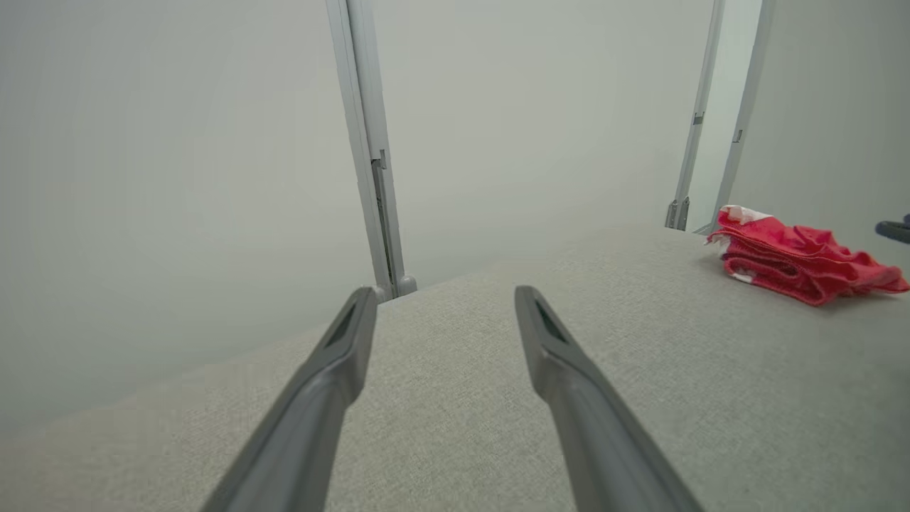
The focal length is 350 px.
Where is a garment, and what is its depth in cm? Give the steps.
Location: (796, 263)
Edge pixels: (796, 299), (820, 230)
Size in the image = sqrt((820 - 796)^2 + (299 - 230)^2) = 73 px
True size ≈ 7.7 cm
Distance = focal length * true size / size in the image = 350 * 7.7 / 73 = 36.9 cm
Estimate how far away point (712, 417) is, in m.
0.235
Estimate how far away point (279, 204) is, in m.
0.562
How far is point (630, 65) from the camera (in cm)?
83.8
